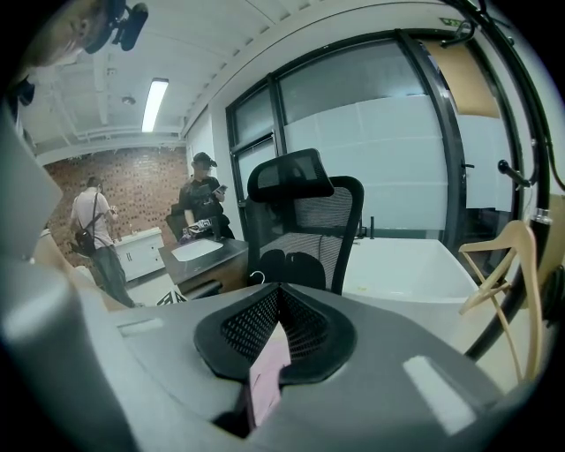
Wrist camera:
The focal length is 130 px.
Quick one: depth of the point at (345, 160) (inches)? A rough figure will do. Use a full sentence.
Relative to the camera, the point at (345, 160) sits at a depth of 44 inches.
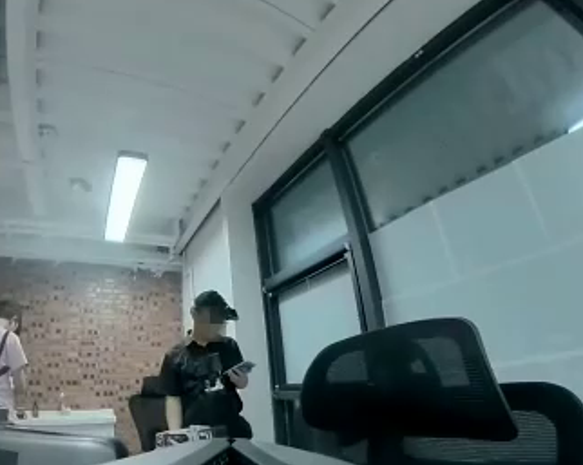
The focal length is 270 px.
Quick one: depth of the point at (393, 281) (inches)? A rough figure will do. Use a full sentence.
Relative to the camera, the point at (393, 281) sits at a depth of 56 inches.
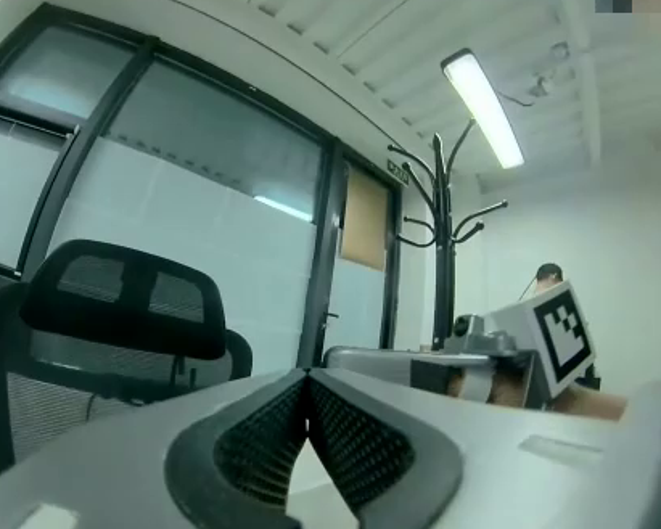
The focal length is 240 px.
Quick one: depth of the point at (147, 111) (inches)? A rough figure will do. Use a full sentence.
Relative to the camera, the point at (147, 111) sits at a depth of 43 inches.
